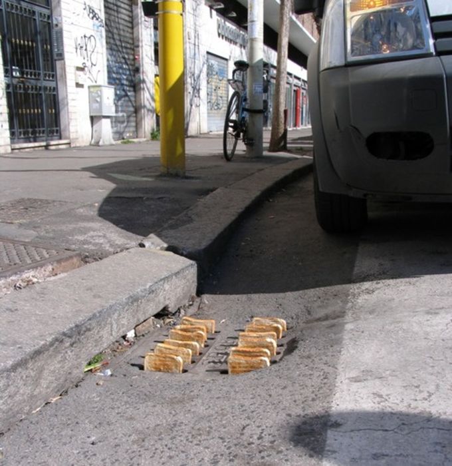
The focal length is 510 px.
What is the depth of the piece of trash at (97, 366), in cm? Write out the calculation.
Edges: (84, 369), (107, 363)
Real size ≈ 9.9 cm
Size in pixels = √((107 - 84)² + (369 - 363)²) = 24 px
Depth = focal length × real size / size in pixels = 510 × 9.9 / 24 = 210.4 cm
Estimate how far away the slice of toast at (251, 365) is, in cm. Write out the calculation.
Edges: (226, 365), (270, 365)
Real size ≈ 16.8 cm
Size in pixels = 270 - 226 = 44 px
Depth = focal length × real size / size in pixels = 510 × 16.8 / 44 = 194.7 cm
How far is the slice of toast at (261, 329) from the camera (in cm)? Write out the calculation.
Edges: (247, 324), (282, 332)
Real size ≈ 16.6 cm
Size in pixels = √((282 - 247)² + (332 - 324)²) = 36 px
Depth = focal length × real size / size in pixels = 510 × 16.6 / 36 = 235.2 cm
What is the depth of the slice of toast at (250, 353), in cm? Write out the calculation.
Edges: (230, 349), (270, 354)
Real size ≈ 16.4 cm
Size in pixels = √((270 - 230)² + (354 - 349)²) = 40 px
Depth = focal length × real size / size in pixels = 510 × 16.4 / 40 = 209.1 cm
